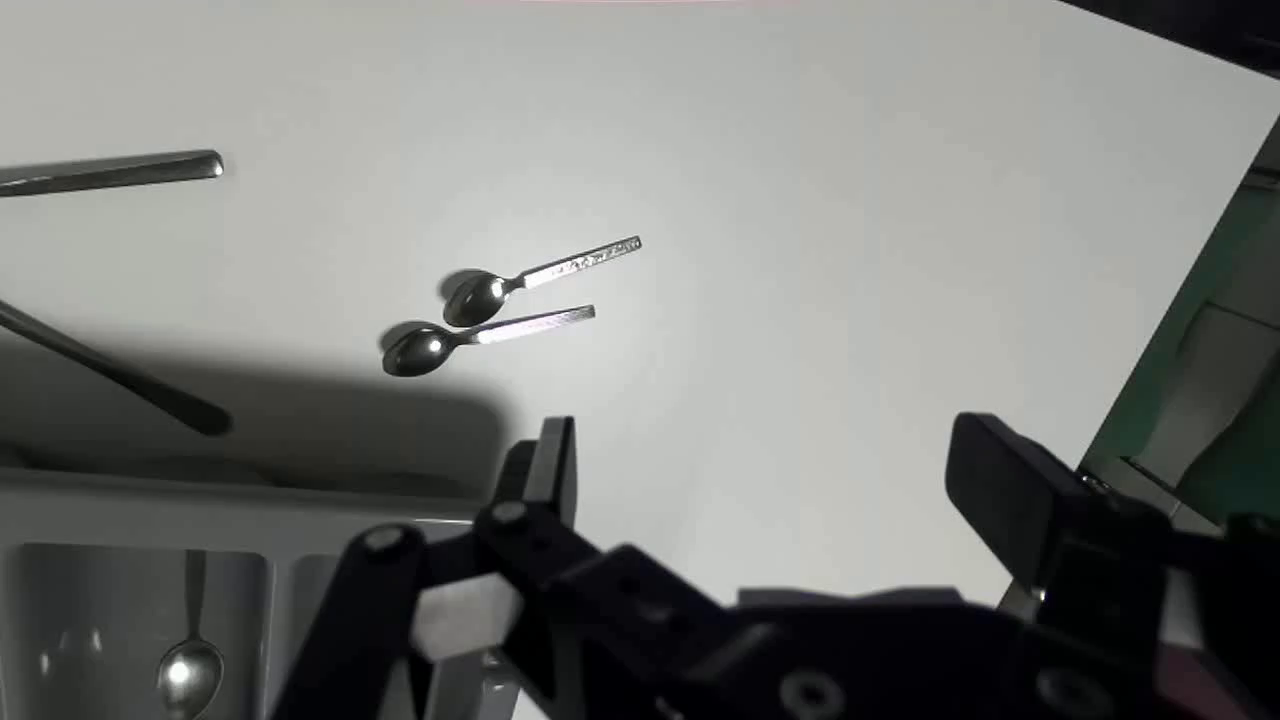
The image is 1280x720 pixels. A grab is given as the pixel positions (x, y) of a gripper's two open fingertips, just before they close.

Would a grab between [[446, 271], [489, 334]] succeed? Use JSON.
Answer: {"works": true}

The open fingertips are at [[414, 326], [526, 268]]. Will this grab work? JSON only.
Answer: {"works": false, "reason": "blocked"}

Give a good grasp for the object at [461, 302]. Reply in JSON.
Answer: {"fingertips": [[452, 265], [492, 334]]}

